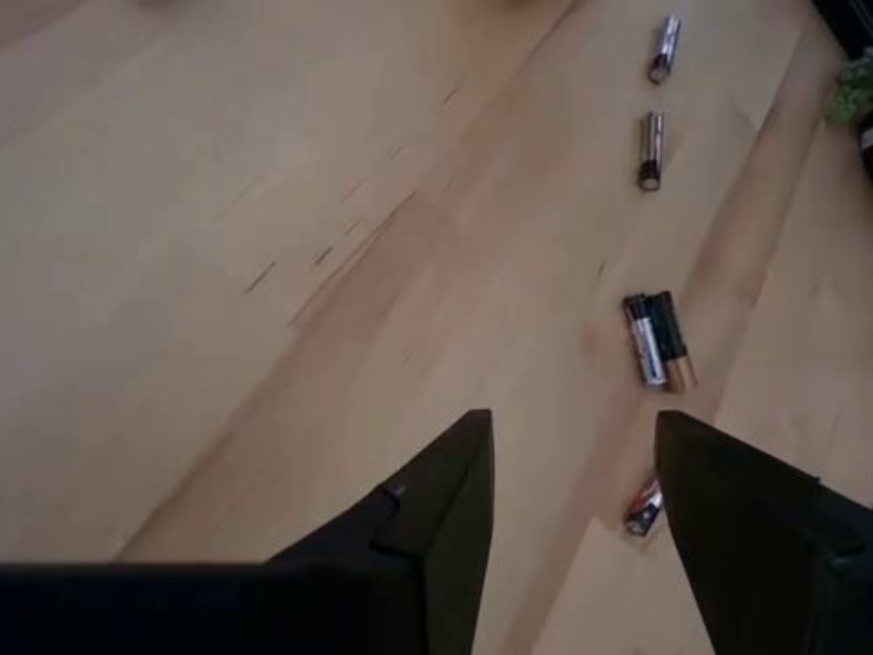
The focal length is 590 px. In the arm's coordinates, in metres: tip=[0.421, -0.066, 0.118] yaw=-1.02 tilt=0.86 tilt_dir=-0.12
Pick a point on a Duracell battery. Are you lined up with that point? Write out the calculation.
Duracell battery: pixel (644, 328)
Going straight down, the gripper lands at: (355, 466)
Gap right in the image ~ 0.126 m
Gap up in the image ~ 0.065 m
Image right, in the arm's axes = (cos(yaw), sin(yaw)) = (cos(-1.02), sin(-1.02)) = (0.523, -0.852)
Image up, in the arm's axes = (-sin(yaw), cos(yaw)) = (0.852, 0.523)
Move = gap right * image right + gap up * image up = 0.126 * (0.523, -0.852) + 0.065 * (0.852, 0.523) = (0.121, -0.073) m
Target = tip + move = (0.421, -0.066) + (0.121, -0.073) = (0.542, -0.139) m
Length of the move = sqrt(0.121**2 + (-0.073)**2) = 0.141 m
Lined up (within 0.02 m)? 0.141 >= 0.02, so no
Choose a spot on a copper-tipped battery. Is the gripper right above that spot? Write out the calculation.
Copper-tipped battery: pixel (652, 124)
Going straight down, the gripper lands at: (355, 466)
Gap right in the image ~ 0.137 m
Gap up in the image ~ 0.177 m
Image right, in the arm's axes = (cos(yaw), sin(yaw)) = (cos(-1.02), sin(-1.02)) = (0.523, -0.852)
Image up, in the arm's axes = (-sin(yaw), cos(yaw)) = (0.852, 0.523)
Move = gap right * image right + gap up * image up = 0.137 * (0.523, -0.852) + 0.177 * (0.852, 0.523) = (0.222, -0.024) m
Target = tip + move = (0.421, -0.066) + (0.222, -0.024) = (0.643, -0.090) m
Length of the move = sqrt(0.222**2 + (-0.024)**2) = 0.223 m
Lined up (within 0.02 m)? 0.223 >= 0.02, so no
